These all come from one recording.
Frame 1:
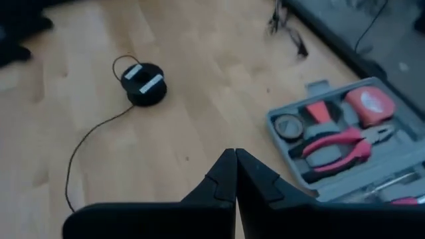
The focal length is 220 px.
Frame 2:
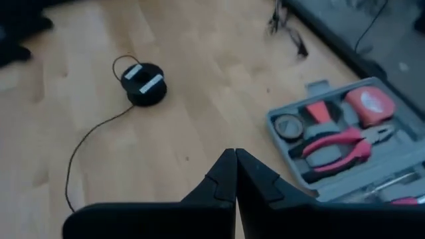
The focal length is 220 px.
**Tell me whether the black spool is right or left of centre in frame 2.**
Left.

